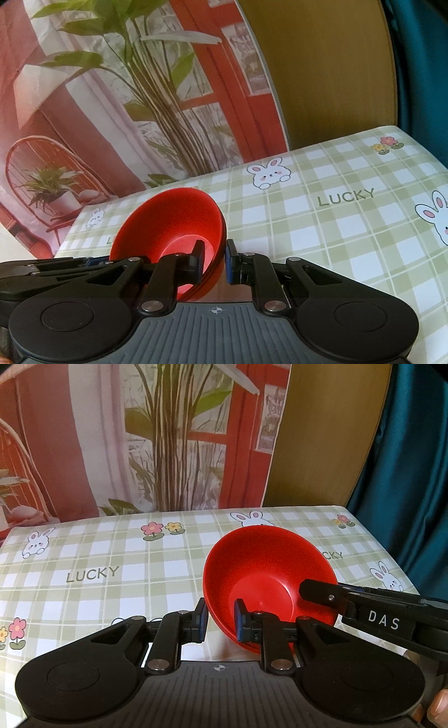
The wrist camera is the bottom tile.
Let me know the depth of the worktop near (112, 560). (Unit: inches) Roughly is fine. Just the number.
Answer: 12
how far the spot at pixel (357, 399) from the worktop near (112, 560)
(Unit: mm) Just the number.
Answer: 606
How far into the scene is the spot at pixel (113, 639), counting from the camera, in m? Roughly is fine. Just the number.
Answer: 0.07
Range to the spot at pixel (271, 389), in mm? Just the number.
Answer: 285
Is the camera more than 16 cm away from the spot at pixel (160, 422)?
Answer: Yes
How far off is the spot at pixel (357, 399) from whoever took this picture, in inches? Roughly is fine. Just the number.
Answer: 12
